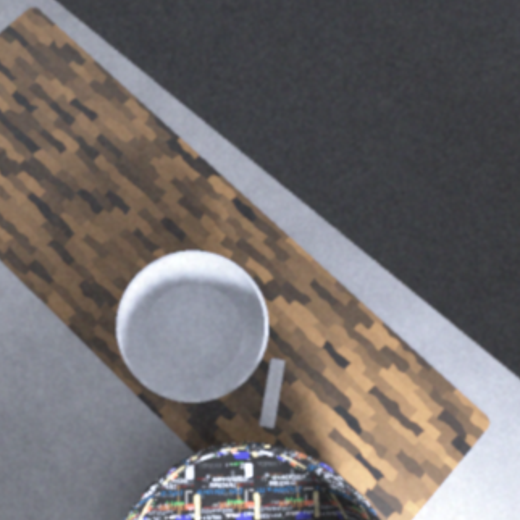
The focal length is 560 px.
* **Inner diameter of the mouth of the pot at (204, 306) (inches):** 5.3
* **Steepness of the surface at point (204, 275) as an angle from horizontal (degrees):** 71
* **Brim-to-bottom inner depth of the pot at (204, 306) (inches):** 2.4
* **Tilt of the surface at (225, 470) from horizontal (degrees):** 0
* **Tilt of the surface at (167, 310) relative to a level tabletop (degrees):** 0
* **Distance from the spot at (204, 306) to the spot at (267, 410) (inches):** 4.8
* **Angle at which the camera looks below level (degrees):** 75
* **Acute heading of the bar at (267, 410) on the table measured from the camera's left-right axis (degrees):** 80
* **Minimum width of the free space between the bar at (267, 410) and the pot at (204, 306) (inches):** 1.0
